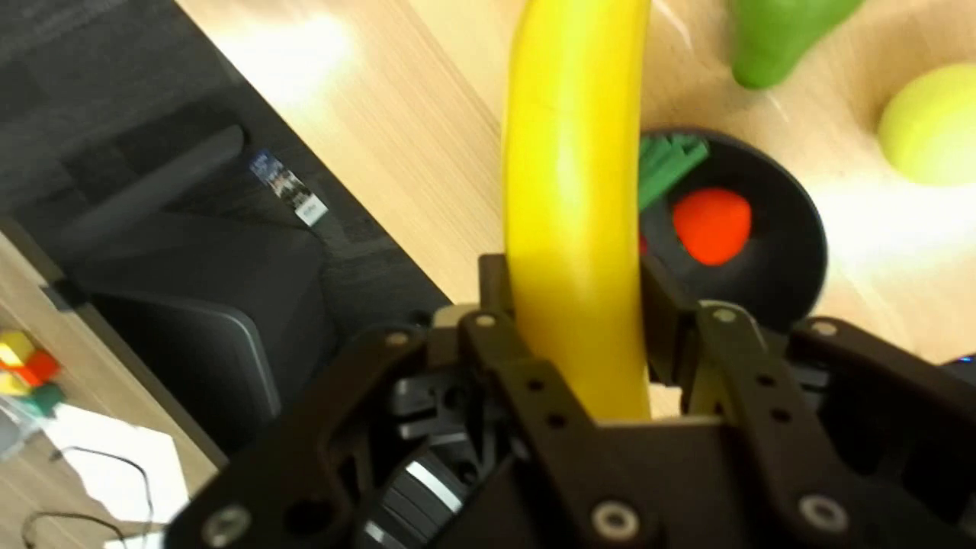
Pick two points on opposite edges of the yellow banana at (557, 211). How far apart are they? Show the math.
Real span ~ 3.5 cm
Endpoints: (503, 211), (637, 211)
Span in pixels = 637 - 503 = 134 px
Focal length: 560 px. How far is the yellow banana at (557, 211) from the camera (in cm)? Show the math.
Distance from the camera = focal length * real span / span in pixels = 560 * 3.5 / 134 = 14.6 cm
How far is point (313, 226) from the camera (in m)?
1.506
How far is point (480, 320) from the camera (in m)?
0.126
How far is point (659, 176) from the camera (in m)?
0.332
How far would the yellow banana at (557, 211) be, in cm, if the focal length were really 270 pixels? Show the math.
Distance from the camera = focal length * real span / span in pixels = 270 * 3.5 / 134 = 7.1 cm
